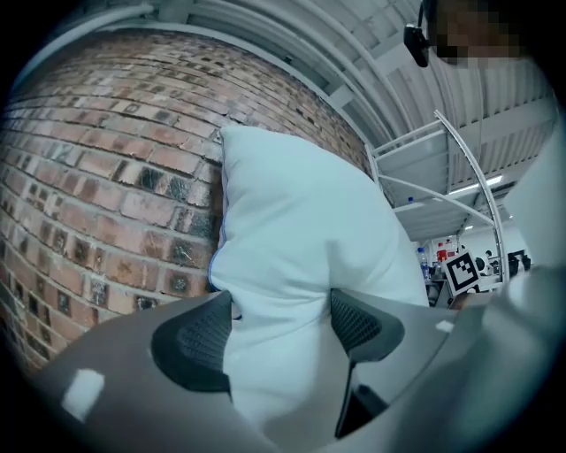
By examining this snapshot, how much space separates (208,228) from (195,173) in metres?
0.129

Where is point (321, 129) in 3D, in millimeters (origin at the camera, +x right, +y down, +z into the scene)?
(215, -531, 633)

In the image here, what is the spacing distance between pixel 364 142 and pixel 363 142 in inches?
0.90

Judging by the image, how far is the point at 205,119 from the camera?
0.285 m

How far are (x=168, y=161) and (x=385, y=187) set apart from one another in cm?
146.5

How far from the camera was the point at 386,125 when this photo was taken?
3.361 ft

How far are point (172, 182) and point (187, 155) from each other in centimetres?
7.8

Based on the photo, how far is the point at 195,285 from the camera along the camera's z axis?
0.217 meters

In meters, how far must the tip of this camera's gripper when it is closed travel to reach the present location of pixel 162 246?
0.248

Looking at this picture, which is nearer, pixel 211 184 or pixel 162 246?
pixel 162 246

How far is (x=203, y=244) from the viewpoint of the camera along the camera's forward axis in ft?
0.794

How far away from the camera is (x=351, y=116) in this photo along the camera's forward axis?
1.175 metres

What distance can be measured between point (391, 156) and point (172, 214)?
3.892ft

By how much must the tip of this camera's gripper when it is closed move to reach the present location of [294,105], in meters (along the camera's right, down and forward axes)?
(0.055, -0.670, 0.441)

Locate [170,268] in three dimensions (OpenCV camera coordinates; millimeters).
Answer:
(-208, 81, 198)

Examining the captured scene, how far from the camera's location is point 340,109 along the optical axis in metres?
0.999

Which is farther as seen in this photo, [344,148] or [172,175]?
[344,148]

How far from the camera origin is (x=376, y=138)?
5.079 ft

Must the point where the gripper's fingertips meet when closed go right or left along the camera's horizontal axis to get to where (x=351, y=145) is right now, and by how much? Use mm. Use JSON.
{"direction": "right", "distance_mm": 510}

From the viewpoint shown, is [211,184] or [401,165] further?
[401,165]

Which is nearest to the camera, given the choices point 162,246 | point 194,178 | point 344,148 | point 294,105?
point 162,246

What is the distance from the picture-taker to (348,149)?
787 mm

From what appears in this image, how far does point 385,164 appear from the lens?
2.629 ft

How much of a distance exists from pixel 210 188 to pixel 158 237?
0.148m

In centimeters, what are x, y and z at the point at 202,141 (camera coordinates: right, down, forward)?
(-20.3, -21.2, 27.3)

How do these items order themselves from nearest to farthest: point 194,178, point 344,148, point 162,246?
point 162,246 < point 194,178 < point 344,148
